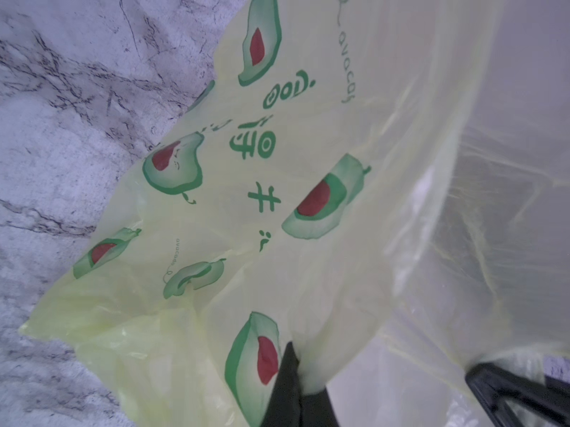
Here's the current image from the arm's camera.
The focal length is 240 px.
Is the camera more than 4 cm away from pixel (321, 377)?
Yes
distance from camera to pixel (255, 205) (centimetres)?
Approximately 17.9 cm.
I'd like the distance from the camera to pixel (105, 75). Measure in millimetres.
Looks like 258 mm.
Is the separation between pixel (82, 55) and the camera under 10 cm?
No
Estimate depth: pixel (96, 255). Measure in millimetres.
Close to 227 mm.
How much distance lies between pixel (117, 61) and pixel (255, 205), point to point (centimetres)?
About 22.6 cm, straight-line.
